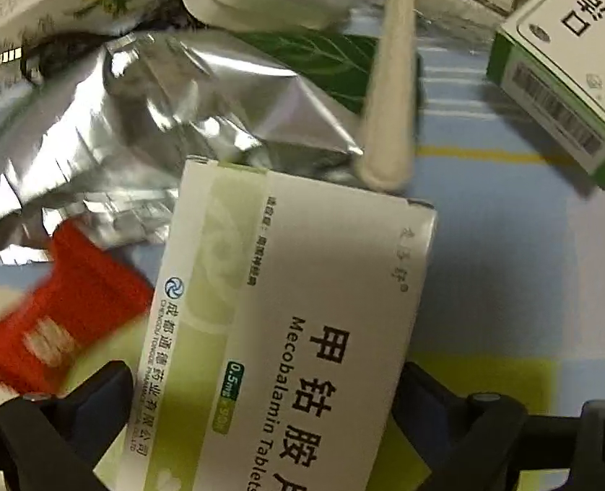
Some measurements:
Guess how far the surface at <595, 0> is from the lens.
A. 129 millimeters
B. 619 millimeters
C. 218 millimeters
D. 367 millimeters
A.
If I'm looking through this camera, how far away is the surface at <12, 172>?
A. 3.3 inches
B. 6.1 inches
B.
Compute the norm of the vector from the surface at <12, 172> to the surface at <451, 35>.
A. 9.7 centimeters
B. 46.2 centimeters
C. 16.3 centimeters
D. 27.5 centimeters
C.
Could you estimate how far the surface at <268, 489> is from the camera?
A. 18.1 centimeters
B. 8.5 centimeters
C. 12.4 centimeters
C.
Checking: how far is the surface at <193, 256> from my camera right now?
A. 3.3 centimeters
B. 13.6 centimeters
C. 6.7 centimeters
B.
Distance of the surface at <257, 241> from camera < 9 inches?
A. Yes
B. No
A.
